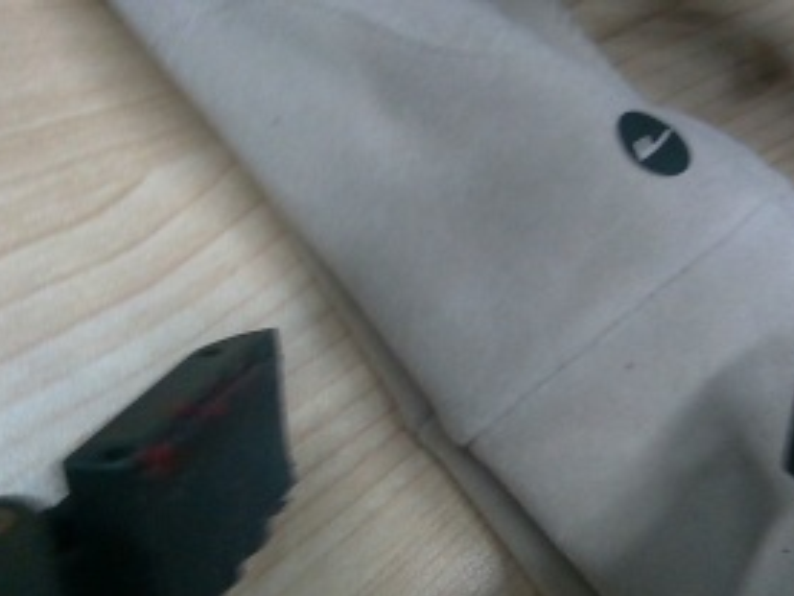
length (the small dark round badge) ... 1.4 centimeters
